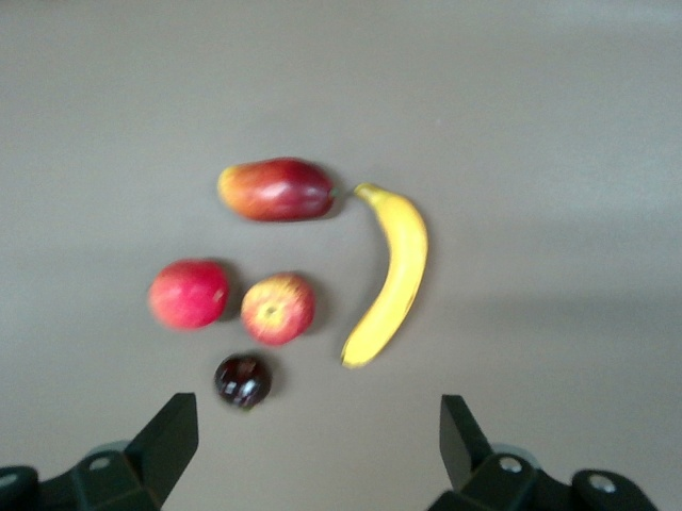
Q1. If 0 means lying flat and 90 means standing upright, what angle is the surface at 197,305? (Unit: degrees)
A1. Approx. 35 degrees.

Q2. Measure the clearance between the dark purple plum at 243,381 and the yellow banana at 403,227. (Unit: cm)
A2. Approx. 8.0 centimeters.

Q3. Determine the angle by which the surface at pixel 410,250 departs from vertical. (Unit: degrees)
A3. Approx. 78 degrees.

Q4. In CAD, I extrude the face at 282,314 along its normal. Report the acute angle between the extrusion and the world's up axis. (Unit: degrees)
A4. Approx. 10 degrees.

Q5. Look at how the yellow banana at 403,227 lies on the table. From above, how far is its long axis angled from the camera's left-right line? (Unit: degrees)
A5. Approx. 86 degrees.

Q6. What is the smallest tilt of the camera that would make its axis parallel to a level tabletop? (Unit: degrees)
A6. Approx. 79 degrees.

